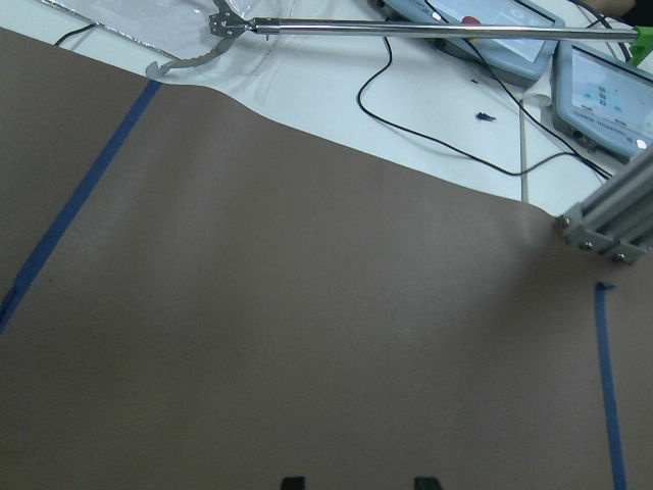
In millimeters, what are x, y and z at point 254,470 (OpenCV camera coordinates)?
(-40, 122, 260)

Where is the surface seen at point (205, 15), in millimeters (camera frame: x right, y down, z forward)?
(-155, -296, 604)

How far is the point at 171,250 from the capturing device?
31.4cm

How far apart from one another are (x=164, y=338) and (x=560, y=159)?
0.576 m

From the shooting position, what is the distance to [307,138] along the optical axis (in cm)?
39.9

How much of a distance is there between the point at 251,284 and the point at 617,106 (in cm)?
65.7

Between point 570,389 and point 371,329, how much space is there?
15.1 centimetres

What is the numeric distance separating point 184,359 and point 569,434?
0.847ft

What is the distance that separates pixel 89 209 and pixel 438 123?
1.481ft

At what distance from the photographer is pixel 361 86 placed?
618mm

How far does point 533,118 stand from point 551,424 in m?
0.489

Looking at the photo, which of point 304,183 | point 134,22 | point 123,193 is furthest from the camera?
point 134,22

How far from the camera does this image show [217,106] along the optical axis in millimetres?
391

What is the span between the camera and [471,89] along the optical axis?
0.678m

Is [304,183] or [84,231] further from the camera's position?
[304,183]

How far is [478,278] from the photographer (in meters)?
0.368

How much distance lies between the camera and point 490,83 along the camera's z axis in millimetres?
697

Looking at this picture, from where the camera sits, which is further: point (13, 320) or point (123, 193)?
point (123, 193)

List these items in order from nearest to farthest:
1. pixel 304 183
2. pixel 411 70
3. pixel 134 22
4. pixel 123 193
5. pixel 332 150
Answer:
pixel 123 193 → pixel 304 183 → pixel 332 150 → pixel 134 22 → pixel 411 70

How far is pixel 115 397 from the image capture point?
0.853 ft

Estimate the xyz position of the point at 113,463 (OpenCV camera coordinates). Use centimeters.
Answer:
(-11.0, 11.1, 24.4)

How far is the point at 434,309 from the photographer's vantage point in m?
0.343

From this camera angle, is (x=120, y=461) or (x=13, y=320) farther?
(x=13, y=320)
